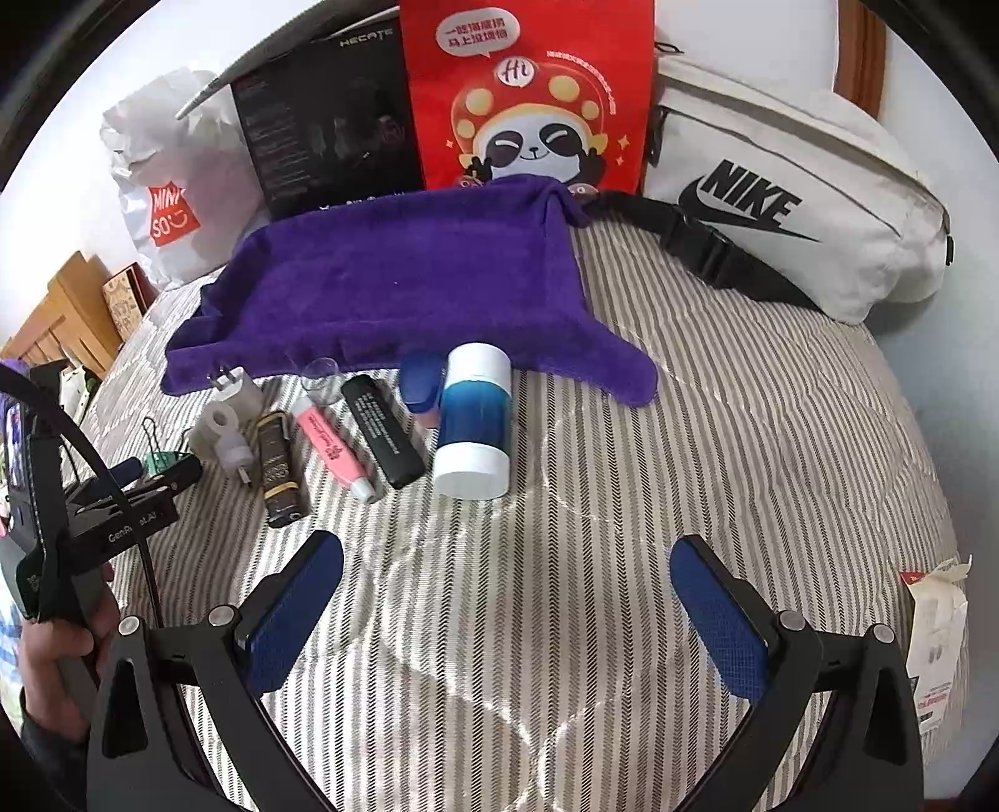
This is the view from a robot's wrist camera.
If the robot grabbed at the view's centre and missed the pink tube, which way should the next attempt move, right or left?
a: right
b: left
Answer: b
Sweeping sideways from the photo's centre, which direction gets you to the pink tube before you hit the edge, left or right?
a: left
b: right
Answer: a
